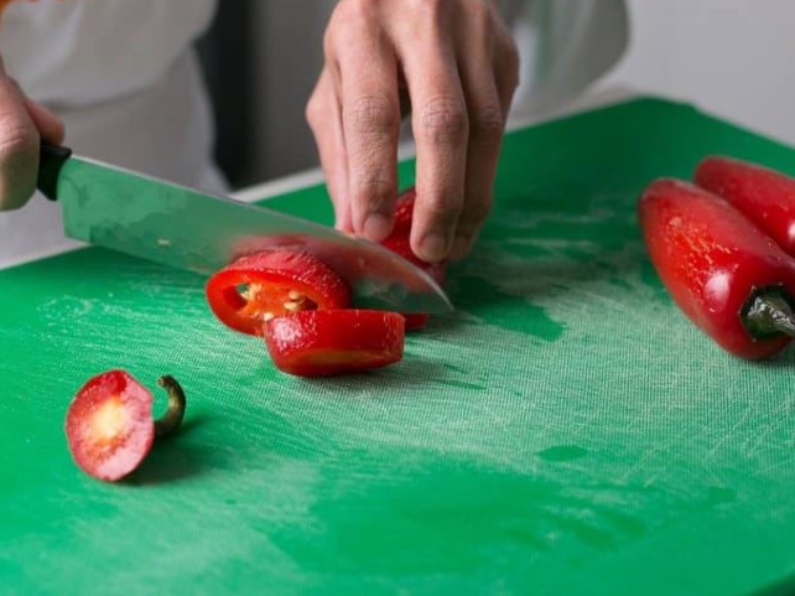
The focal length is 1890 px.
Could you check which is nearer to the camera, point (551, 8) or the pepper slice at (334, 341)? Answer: It's the pepper slice at (334, 341).
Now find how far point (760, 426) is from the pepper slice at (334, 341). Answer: Roughly 0.170 m in a straight line.
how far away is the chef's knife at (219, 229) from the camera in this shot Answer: Depth: 0.795 m.
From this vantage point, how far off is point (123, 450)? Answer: Point (123, 450) sits about 0.708 m away.
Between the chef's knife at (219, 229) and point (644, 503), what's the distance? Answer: About 0.216 m.
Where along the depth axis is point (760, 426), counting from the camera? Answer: Somewhere near 0.738 m.
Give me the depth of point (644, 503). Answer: Close to 0.697 m.
